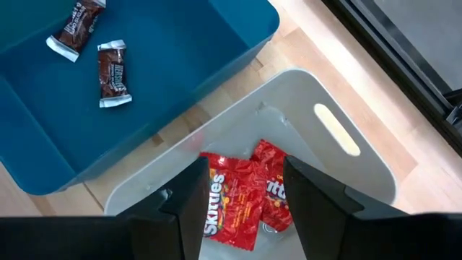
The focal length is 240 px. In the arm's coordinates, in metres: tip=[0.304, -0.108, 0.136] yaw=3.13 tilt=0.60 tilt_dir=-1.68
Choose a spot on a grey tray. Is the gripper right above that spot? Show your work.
Grey tray: at (339, 144)
Where the gripper would land: (231, 177)
Gap right in the image ≈ 0.098 m
Gap up in the image ≈ 0.028 m
Image right, in the arm's axes = (cos(yaw), sin(yaw)) = (cos(3.13), sin(3.13)) = (-1.000, 0.012)
Image up, in the arm's axes = (-sin(yaw), cos(yaw)) = (-0.012, -1.000)
Move = gap right × image right + gap up × image up = 0.098 × (-1.000, 0.012) + 0.028 × (-0.012, -1.000) = (-0.098, -0.027) m
Goal = tip + move = (0.304, -0.108) + (-0.098, -0.027) = (0.206, -0.135) m
Length of the move = √((-0.098)² + (-0.027)²) = 0.102 m
Lined up (within 0.02 m)? 0.102 ≥ 0.02, so no
